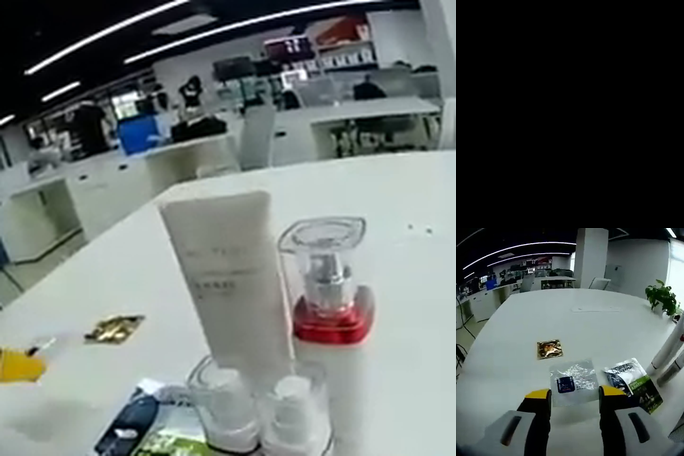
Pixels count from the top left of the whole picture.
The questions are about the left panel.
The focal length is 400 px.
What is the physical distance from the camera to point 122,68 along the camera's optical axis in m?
5.66

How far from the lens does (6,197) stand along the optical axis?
332.3cm

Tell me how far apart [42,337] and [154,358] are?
8.52 inches

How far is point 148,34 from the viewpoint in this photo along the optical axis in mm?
5429

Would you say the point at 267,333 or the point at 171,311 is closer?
the point at 267,333

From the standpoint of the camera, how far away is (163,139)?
9.993 ft

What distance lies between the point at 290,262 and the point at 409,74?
4.15 m

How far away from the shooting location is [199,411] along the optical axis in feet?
0.57

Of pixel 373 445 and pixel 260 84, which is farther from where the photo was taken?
pixel 260 84

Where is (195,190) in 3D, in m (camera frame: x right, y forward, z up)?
(-0.093, 1.184, 0.113)

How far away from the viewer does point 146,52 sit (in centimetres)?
560.2

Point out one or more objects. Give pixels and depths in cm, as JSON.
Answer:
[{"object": "white tube", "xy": [230, 286], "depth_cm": 20.3}]

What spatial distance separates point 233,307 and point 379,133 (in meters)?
3.62

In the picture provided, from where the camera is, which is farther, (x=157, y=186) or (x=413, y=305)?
(x=157, y=186)

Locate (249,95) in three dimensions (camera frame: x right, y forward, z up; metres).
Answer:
(0.334, 5.555, 1.915)

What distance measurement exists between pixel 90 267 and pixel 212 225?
2.028 ft

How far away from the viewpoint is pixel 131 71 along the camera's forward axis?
225.69 inches

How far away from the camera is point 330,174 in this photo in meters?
0.99
